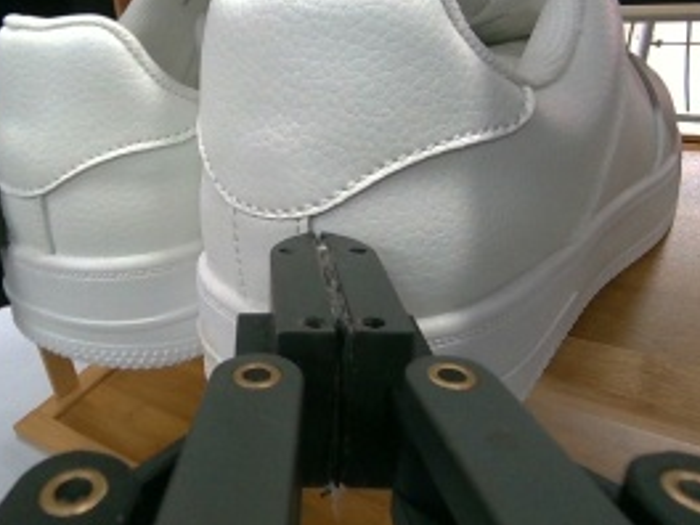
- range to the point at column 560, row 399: 17 centimeters.
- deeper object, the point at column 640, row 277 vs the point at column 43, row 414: The point at column 43, row 414.
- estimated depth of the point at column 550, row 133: 13 centimeters.
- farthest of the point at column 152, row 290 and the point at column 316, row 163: The point at column 152, row 290.
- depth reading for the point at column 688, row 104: 184 centimeters.
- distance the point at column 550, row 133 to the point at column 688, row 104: 200 centimeters.
